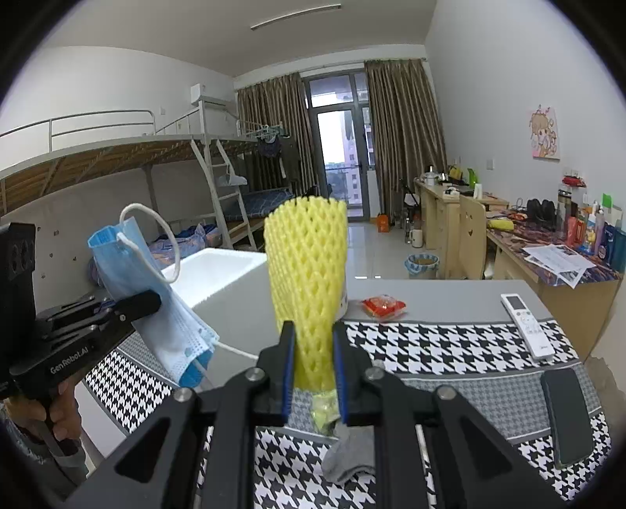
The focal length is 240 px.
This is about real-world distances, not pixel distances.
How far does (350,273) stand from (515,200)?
1.613 meters

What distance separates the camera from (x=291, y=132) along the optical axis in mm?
3486

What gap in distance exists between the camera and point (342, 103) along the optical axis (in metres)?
3.256

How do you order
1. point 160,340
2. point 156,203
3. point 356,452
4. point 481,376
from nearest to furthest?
1. point 160,340
2. point 356,452
3. point 481,376
4. point 156,203

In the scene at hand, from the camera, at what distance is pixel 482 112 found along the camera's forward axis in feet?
4.682

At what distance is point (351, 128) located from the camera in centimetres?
342.6

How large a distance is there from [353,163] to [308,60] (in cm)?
204.5

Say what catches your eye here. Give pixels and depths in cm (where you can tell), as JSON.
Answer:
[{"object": "houndstooth table", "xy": [449, 344], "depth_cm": 32.5}, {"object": "yellow foam net", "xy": [307, 274]}]

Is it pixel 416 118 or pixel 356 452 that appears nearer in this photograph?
pixel 356 452

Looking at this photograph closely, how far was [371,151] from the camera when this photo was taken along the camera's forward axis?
346.0 cm

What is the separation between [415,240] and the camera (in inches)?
103.49

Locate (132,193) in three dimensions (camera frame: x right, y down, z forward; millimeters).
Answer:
(-1947, -788, 1943)

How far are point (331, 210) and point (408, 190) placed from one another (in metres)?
3.145

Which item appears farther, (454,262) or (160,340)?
(454,262)

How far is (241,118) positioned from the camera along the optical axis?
3588 mm

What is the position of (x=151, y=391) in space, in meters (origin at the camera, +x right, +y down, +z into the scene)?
(-0.269, 0.207, 0.292)

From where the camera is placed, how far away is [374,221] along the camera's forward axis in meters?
3.843

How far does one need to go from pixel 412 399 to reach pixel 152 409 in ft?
1.253
